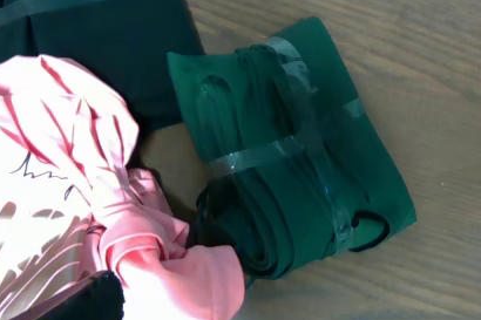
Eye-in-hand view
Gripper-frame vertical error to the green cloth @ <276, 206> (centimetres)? down 5.9 centimetres
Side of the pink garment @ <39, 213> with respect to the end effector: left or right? left
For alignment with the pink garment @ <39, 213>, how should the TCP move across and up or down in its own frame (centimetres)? left 15.0 centimetres, down 5.7 centimetres
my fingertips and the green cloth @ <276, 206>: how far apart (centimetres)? 13.8 centimetres
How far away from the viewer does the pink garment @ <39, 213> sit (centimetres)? 22.2 centimetres
